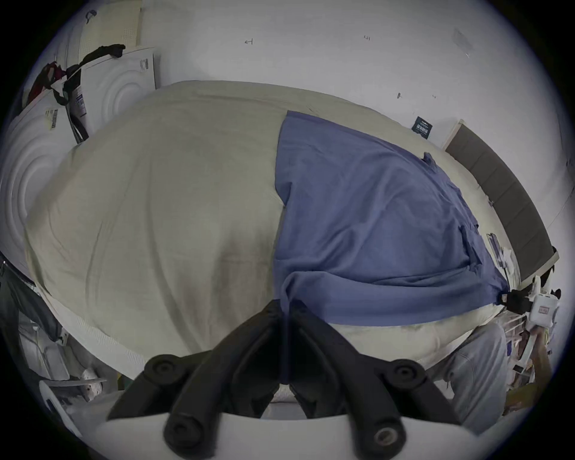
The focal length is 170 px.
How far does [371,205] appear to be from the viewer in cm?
21.9

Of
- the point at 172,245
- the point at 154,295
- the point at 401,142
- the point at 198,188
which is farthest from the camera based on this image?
the point at 401,142

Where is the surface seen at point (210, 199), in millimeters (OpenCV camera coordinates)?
(-92, -37, 187)

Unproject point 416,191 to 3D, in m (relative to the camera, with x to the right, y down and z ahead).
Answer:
(0.255, -0.077, 0.268)

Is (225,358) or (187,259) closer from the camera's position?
(225,358)

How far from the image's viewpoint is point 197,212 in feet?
0.573

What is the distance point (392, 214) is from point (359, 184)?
0.069 metres

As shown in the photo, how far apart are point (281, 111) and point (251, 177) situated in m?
0.287

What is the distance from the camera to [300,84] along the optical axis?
75.8cm

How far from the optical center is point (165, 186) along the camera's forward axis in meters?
0.187

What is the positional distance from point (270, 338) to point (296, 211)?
0.146m

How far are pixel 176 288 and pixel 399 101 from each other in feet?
4.549

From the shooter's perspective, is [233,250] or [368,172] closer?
[233,250]

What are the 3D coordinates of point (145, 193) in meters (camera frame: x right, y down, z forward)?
(-0.193, -0.050, 0.175)

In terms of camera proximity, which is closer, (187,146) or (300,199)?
(300,199)

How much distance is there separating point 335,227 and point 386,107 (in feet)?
3.861

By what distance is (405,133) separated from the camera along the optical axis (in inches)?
24.32

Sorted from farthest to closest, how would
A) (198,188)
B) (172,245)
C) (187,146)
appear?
1. (187,146)
2. (198,188)
3. (172,245)

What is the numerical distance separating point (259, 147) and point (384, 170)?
233mm

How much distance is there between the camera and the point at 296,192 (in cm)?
21.0

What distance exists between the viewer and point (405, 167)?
306 mm

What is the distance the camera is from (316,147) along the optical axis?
0.919 feet

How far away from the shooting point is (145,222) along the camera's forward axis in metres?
0.155
